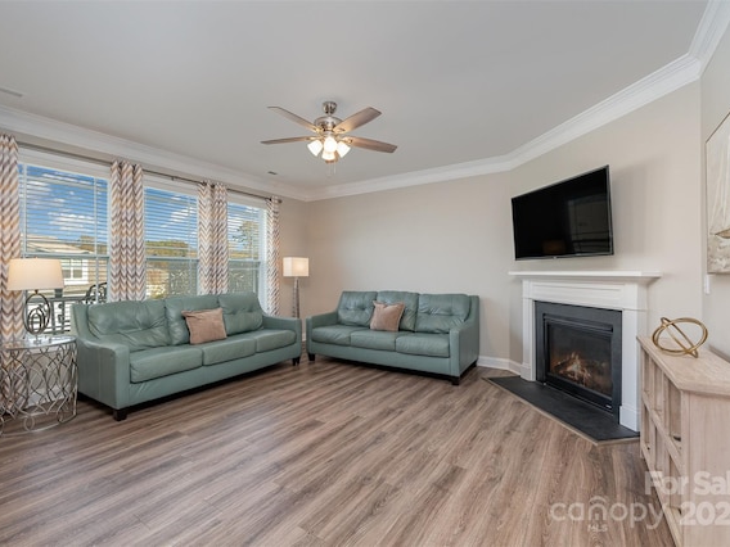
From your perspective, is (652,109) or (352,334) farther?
(352,334)

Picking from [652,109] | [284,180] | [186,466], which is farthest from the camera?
[284,180]

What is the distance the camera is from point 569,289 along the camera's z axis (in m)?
3.43

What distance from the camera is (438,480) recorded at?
215cm

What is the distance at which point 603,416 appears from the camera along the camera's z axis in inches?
117

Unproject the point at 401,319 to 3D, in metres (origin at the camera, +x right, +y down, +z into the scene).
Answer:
(0.51, 0.63, 4.84)

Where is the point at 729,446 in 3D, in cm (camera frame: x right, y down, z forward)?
(142, 67, 136)

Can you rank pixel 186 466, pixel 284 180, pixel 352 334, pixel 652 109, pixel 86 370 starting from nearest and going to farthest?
pixel 186 466
pixel 652 109
pixel 86 370
pixel 352 334
pixel 284 180

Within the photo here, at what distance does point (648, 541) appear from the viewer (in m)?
1.65

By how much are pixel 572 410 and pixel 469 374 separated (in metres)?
1.31

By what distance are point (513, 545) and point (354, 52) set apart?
2.92 meters

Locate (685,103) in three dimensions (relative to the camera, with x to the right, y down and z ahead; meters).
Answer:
(2.34, -1.24, 2.54)

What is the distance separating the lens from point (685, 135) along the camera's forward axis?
2.55m

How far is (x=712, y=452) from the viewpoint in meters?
1.38

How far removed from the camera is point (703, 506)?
1364 millimetres

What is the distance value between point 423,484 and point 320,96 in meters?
2.93

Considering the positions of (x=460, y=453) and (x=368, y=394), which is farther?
(x=368, y=394)

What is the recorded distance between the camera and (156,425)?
9.58 feet

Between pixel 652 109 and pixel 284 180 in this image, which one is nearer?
pixel 652 109

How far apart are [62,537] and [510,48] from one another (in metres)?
3.70

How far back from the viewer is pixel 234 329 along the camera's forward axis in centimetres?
444

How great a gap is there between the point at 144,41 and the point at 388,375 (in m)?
3.87

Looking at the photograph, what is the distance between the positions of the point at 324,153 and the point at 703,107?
2687 mm
